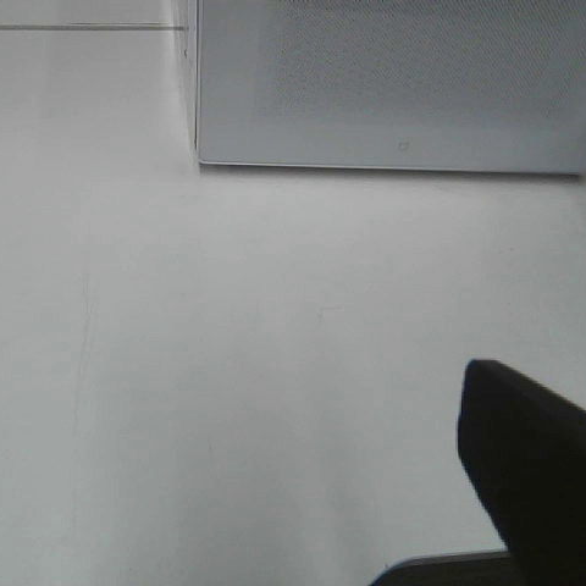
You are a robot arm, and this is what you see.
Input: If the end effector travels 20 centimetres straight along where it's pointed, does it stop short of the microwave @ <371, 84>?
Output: yes
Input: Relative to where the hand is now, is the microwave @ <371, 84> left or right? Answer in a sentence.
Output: In this image, the microwave @ <371, 84> sits on the gripper's right.
